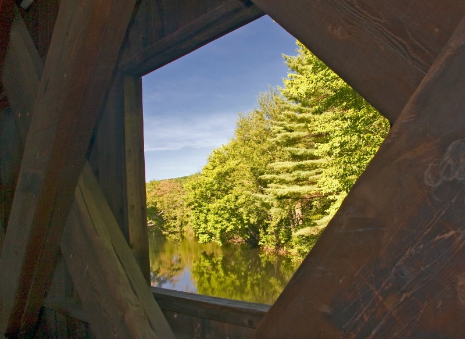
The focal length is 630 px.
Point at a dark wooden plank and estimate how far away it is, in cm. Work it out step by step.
Position in the image: (136, 174)
Edge pixels: (129, 76), (148, 284)
Size in the image = sqrt((148 - 129)^2 + (284 - 76)^2) = 209 px
Physical size ≈ 115.0 cm
Distance from the camera = focal length * physical size / size in the image = 630 * 115.0 / 209 = 346.7 cm
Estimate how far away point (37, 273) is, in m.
3.258
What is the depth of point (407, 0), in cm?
304.8
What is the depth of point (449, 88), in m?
3.035
